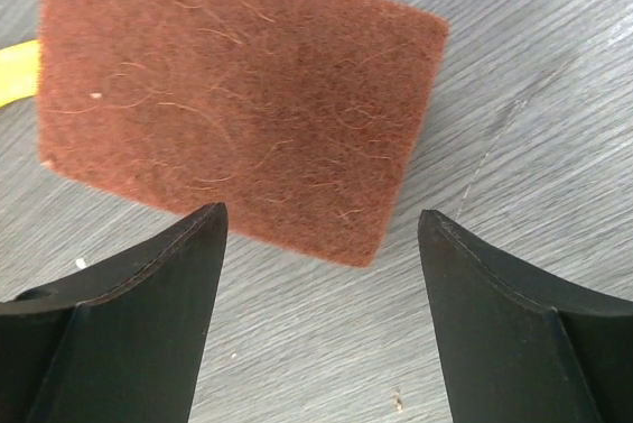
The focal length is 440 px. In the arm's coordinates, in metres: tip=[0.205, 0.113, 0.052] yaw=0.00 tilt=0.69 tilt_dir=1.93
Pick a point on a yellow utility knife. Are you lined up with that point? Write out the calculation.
Yellow utility knife: at (5, 74)
Spot straight below the gripper: (333, 207)
Error right in the picture ≈ -0.160 m
Error up in the picture ≈ 0.047 m
Picture right, in the arm's axes = (cos(yaw), sin(yaw)) = (cos(0.00), sin(0.00)) = (1.000, 0.000)
Picture up, in the arm's axes = (-sin(yaw), cos(yaw)) = (0.000, 1.000)
Move = error right · picture right + error up · picture up = -0.160 · (1.000, 0.000) + 0.047 · (0.000, 1.000) = (-0.160, 0.047) m
Goal = tip + move = (0.205, 0.113) + (-0.160, 0.047) = (0.045, 0.160) m
Length of the move = √((-0.160)² + 0.047²) = 0.167 m
Lined up (within 0.02 m)? 0.167 ≥ 0.02, so no
